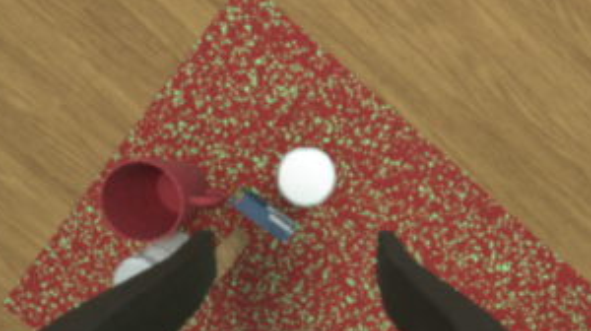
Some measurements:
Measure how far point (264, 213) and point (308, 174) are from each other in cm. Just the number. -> 11
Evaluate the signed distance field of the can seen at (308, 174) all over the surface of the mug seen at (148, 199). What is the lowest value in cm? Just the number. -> 8
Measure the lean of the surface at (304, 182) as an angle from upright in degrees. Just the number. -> 90
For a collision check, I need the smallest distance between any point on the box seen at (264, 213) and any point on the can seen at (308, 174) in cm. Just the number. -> 4
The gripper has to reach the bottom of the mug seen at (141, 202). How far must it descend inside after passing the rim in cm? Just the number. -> 12
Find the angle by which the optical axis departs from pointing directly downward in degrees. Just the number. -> 6
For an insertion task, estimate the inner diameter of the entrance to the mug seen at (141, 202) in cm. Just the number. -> 9
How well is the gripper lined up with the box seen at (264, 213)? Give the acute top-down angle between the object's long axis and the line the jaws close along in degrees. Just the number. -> 37
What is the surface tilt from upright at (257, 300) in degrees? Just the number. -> 90
